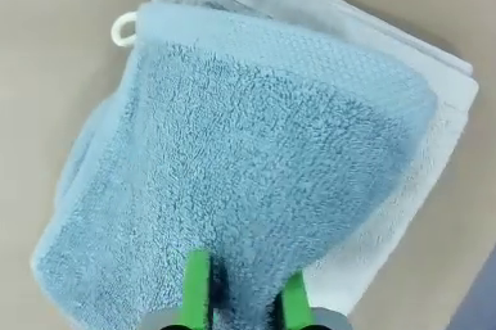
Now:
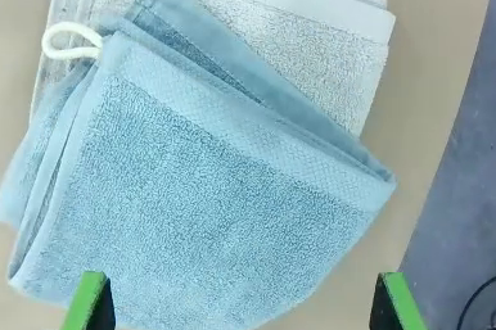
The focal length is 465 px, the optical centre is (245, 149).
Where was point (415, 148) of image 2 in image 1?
[479, 217]
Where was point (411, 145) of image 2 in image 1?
[475, 214]
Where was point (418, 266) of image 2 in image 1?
[460, 322]
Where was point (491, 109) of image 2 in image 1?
out of view
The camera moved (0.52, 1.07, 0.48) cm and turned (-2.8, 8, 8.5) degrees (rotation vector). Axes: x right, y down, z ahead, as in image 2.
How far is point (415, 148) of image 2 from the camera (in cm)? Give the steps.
Match in image 1: (479, 217)
Lens distortion: too large to triangulate
Estimated depth: about 27.8 cm
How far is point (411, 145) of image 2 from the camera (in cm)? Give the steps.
Match in image 1: (475, 214)
Lens distortion: too large to triangulate
Estimated depth: about 27.8 cm
